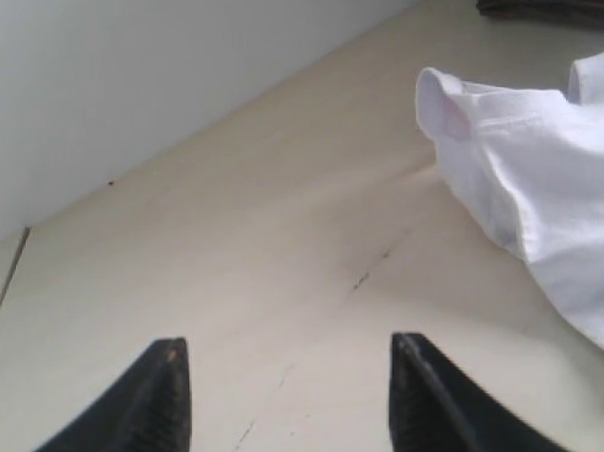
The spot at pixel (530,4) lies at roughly 19.3 in from the camera.
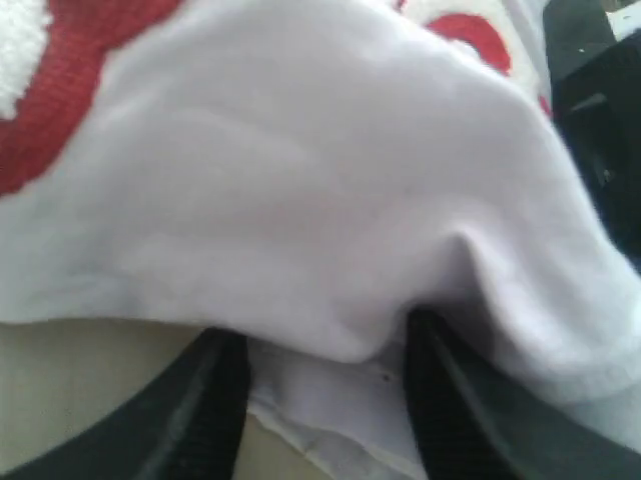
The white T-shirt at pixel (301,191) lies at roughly 3.9 in from the camera.
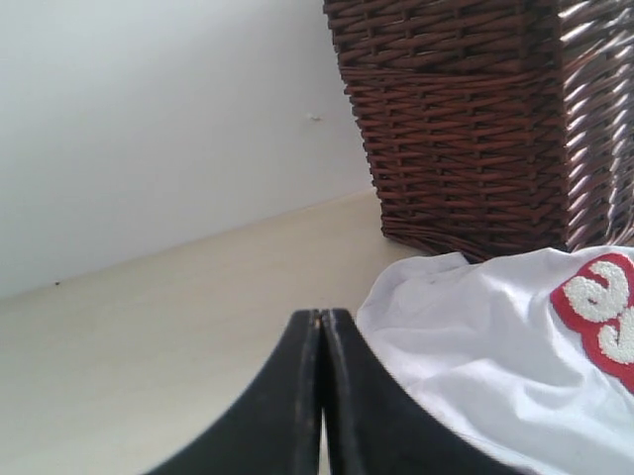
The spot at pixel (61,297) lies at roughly 25.2 in from the camera.
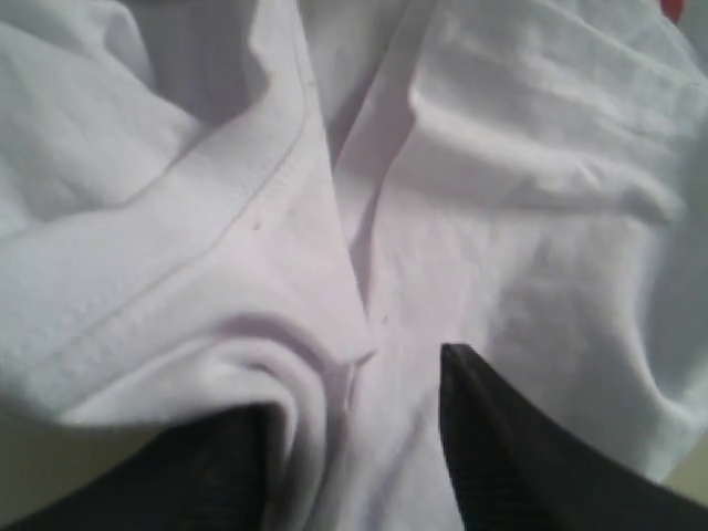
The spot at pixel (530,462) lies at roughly 2.9 in from the camera.
